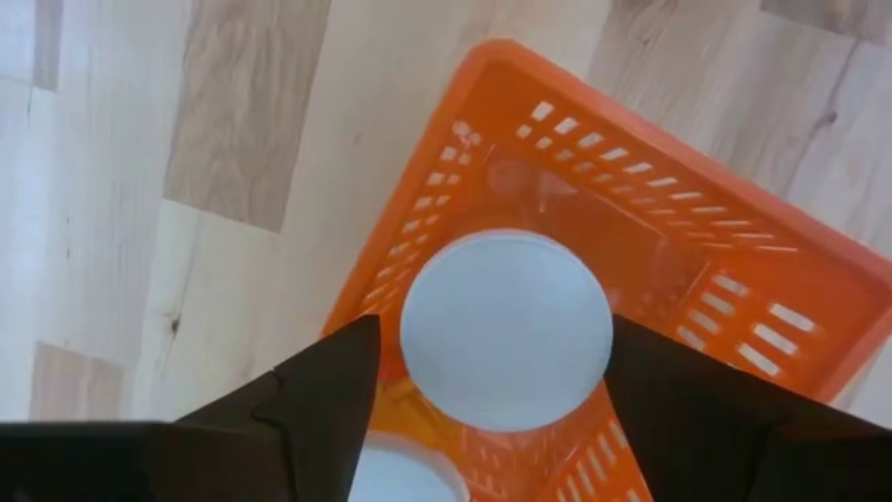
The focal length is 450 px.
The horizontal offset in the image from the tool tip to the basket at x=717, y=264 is 3.1 inches right.
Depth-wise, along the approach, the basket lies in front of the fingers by 1.7 inches.
